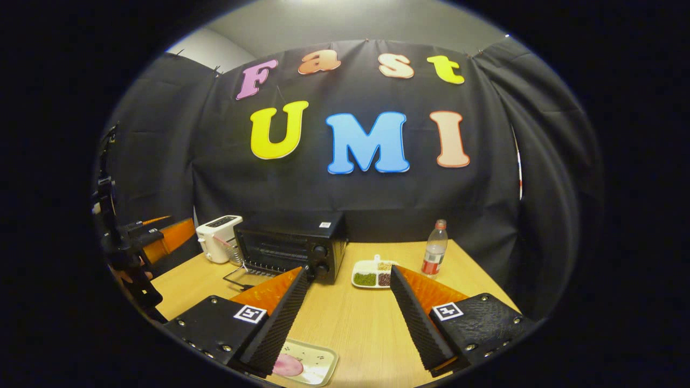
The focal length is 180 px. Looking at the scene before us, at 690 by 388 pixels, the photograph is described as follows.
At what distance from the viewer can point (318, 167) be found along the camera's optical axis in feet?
2.416

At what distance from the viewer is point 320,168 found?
0.736 meters

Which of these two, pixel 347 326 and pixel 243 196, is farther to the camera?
pixel 243 196

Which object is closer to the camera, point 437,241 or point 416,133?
point 437,241

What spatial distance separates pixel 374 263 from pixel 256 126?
2.954 feet

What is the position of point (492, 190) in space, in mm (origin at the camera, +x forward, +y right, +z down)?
(619, 714, -40)

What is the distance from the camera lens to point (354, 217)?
2.455 feet

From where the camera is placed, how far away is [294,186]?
765mm

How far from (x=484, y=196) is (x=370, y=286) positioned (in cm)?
69.8

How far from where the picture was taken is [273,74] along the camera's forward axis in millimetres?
688

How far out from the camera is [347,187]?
2.399 feet

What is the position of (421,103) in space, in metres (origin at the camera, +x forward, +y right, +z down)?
(0.628, 0.345, -0.488)

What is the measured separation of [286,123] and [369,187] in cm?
52.8

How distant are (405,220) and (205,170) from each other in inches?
46.39

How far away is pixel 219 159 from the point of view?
78.4 cm

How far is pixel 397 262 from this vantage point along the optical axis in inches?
21.90

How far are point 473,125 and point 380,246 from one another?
0.798m

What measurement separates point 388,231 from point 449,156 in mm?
476

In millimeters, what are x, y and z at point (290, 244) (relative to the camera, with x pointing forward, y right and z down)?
(517, -180, 172)

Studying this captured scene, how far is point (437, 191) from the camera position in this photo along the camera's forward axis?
0.678 m

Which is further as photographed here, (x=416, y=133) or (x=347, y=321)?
(x=416, y=133)

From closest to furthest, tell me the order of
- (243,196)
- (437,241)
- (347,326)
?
(347,326)
(437,241)
(243,196)

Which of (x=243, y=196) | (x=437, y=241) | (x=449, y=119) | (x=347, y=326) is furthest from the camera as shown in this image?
(x=243, y=196)
